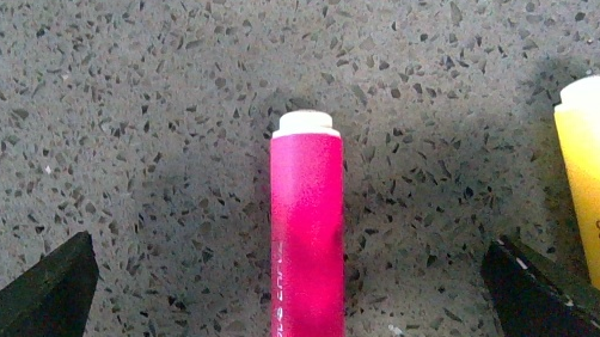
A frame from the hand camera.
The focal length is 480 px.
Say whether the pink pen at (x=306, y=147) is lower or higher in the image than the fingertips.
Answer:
higher
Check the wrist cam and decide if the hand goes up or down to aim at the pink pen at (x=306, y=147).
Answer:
up
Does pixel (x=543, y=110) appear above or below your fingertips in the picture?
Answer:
above
